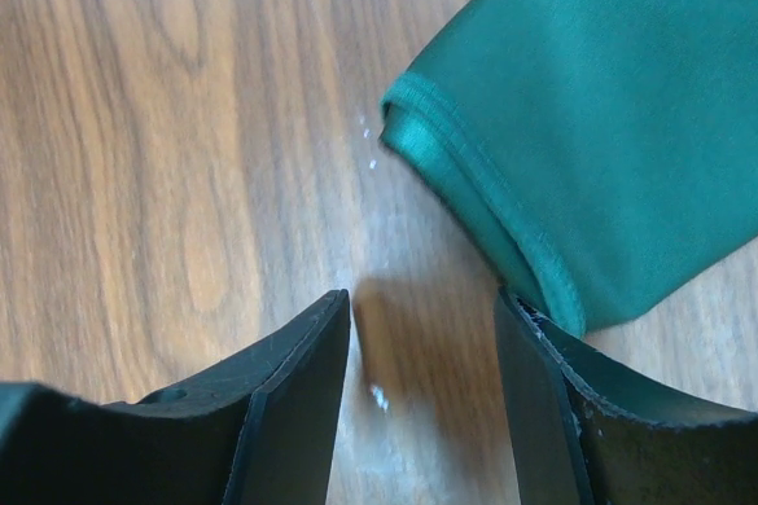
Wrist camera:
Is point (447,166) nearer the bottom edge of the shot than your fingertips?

No.

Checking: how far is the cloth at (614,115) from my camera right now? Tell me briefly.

Depth: 12.1 cm.

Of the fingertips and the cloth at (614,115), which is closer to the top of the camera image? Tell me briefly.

The cloth at (614,115) is nearer the top of the camera image than the fingertips.

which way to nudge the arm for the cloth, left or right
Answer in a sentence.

That's right.

